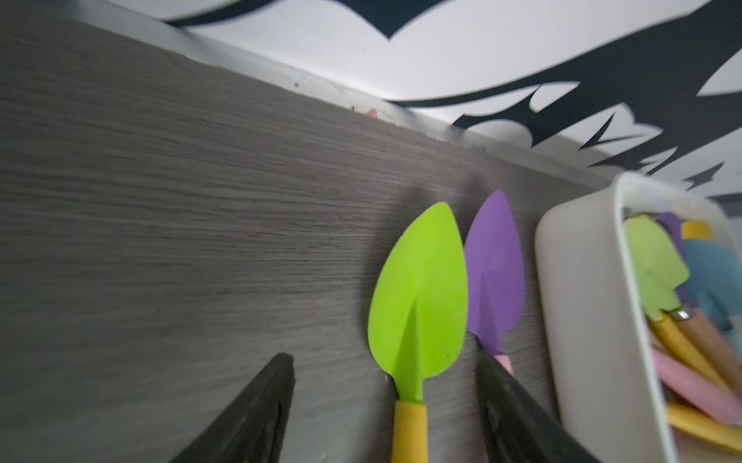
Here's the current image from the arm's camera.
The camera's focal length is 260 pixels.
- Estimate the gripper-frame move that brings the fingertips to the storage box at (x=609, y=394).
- The hand-frame displacement from the fingertips to the storage box at (x=609, y=394) is 15.7 centimetres right, 8.9 centimetres down and 4.5 centimetres forward.
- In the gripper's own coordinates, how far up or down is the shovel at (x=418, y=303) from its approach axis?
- In the gripper frame, the vertical correction needed to align with the shovel at (x=418, y=303) is 2.7 centimetres down.
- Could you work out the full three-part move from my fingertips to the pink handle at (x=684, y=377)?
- You'd move 26.6 centimetres right, 12.6 centimetres down and 8.1 centimetres forward.
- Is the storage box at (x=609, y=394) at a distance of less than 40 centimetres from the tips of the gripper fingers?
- yes
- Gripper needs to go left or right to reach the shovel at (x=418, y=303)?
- That's right.
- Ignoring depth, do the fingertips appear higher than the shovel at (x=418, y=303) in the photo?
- No.
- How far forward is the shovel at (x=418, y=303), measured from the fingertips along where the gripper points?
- Something like 6.1 centimetres.
